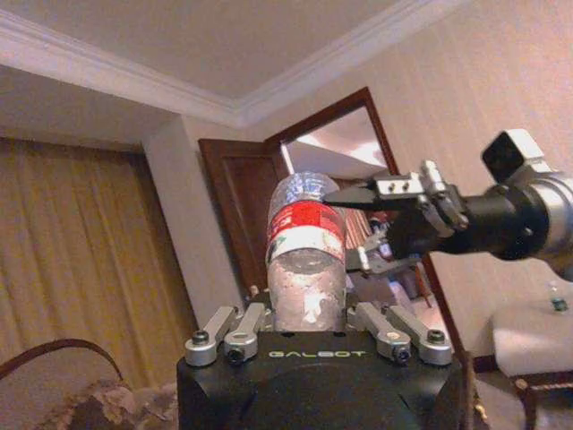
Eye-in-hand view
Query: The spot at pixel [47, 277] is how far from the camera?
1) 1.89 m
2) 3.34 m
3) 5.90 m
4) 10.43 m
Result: 1)
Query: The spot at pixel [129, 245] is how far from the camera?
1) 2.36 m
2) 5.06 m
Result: 1)
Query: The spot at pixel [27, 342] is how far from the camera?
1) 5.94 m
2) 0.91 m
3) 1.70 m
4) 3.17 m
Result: 3)
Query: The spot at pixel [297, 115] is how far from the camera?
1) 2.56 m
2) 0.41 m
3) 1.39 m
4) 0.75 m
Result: 1)
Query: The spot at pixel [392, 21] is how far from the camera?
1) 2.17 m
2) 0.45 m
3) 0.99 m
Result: 1)
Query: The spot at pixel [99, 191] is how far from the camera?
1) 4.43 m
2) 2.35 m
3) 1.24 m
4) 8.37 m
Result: 2)
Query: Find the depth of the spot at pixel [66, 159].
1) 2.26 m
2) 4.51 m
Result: 1)
